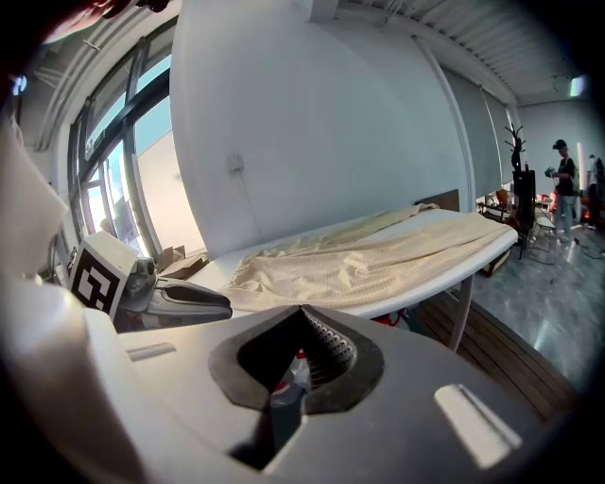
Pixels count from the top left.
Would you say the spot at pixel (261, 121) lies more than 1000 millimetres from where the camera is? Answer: Nope.
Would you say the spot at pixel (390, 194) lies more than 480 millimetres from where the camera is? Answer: Yep.
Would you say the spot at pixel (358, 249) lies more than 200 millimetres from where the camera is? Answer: Yep.
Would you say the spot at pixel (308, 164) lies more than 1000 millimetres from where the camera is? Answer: Nope.
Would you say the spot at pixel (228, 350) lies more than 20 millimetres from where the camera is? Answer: Yep.
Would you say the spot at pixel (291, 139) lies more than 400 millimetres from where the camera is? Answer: Yep.
